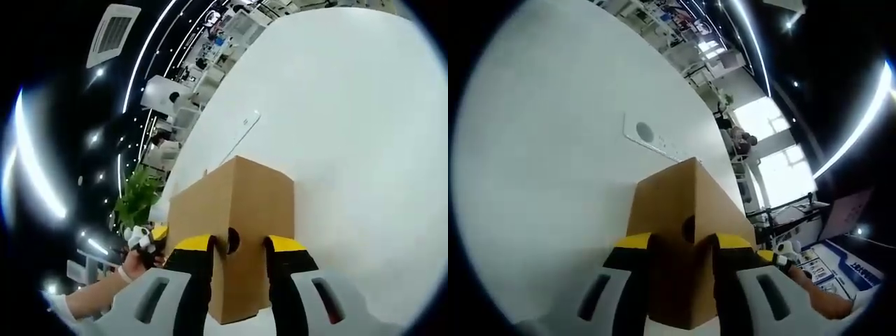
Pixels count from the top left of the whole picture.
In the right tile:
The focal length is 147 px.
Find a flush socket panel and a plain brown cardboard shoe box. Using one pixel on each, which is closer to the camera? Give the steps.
Flush socket panel: at (651, 136), depth ~ 26.8 cm
Plain brown cardboard shoe box: at (665, 203), depth ~ 13.6 cm
Comparison: 13.6 < 26.8
Closer: plain brown cardboard shoe box
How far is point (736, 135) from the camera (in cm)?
317.4
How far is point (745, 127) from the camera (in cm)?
508.5
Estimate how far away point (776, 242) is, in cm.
64.0
